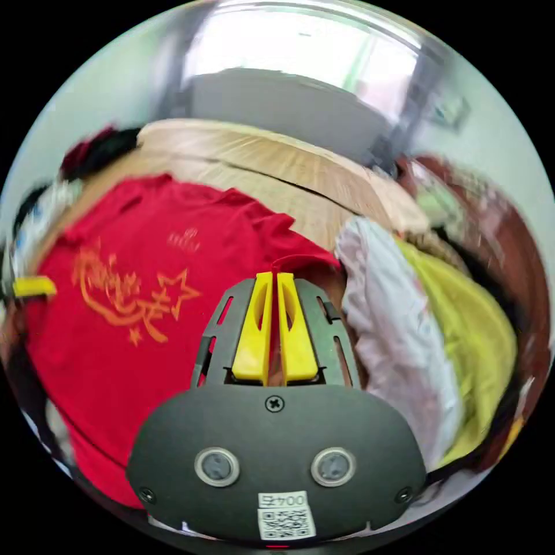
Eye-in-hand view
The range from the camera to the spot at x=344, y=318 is 26.8 cm.
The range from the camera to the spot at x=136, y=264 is 21.5 cm.
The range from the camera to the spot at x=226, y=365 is 6.1 cm.
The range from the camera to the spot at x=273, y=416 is 4.0 cm.
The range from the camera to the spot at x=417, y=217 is 70.6 cm.
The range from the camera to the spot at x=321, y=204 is 45.8 cm.
